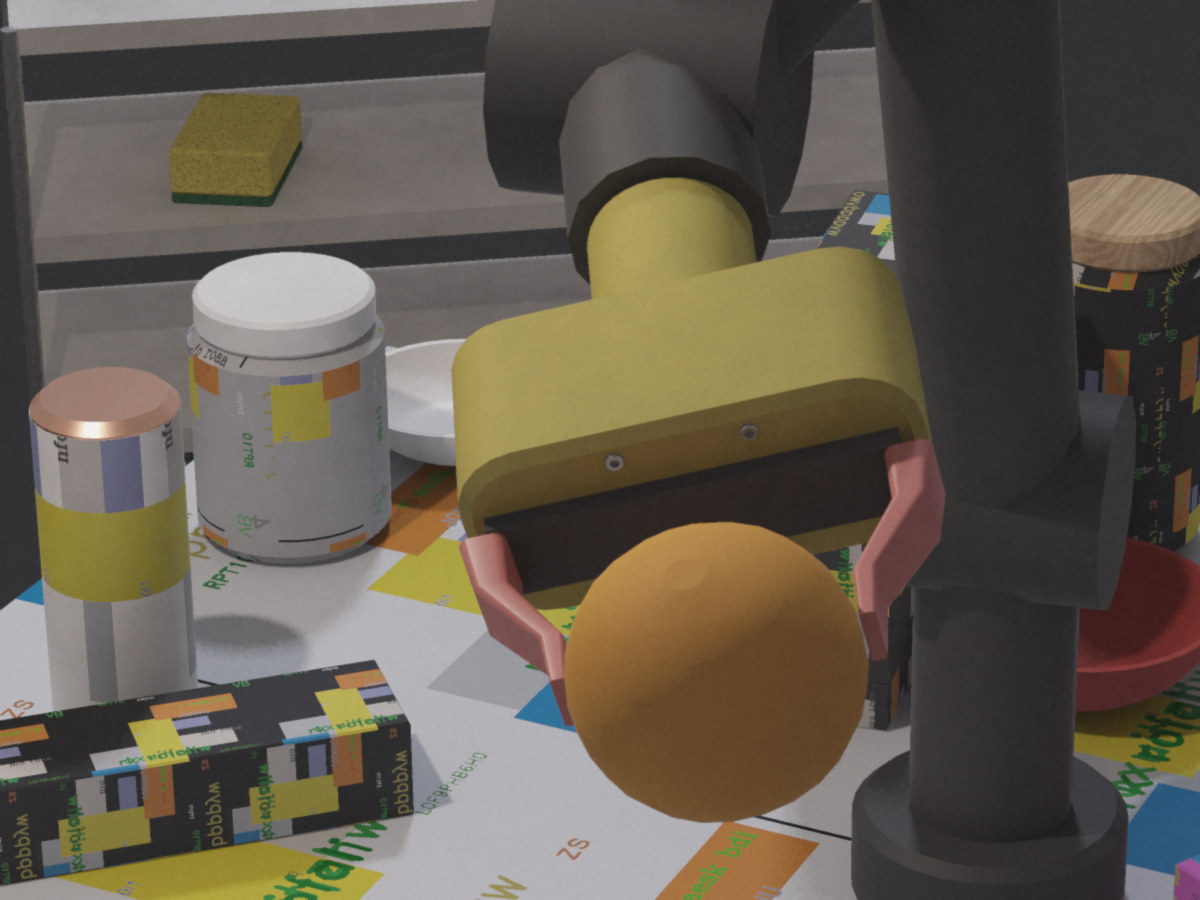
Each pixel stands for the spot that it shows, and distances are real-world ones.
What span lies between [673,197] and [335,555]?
1.908 feet

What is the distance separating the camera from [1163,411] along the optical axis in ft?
5.412

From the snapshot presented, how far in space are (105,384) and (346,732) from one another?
151mm

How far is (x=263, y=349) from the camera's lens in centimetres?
164.9

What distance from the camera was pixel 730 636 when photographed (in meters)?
0.995

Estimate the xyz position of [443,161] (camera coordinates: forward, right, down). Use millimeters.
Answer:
(2640, -95, -176)

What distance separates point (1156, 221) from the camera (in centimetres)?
163.1

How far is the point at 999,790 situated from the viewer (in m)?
1.426

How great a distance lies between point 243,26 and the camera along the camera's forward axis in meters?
2.504

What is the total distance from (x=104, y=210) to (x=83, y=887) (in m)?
1.140

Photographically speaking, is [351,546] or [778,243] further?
[778,243]

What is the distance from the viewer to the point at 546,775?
1.545 meters

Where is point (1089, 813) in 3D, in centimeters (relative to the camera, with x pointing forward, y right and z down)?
(145.0, 16.4, 12.2)

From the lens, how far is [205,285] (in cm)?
167.8

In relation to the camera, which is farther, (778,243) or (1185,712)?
(778,243)

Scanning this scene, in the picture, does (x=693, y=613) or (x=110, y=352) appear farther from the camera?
(x=110, y=352)

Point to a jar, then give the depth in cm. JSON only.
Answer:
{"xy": [289, 408], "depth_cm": 165.6}

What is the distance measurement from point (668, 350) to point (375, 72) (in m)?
3.195
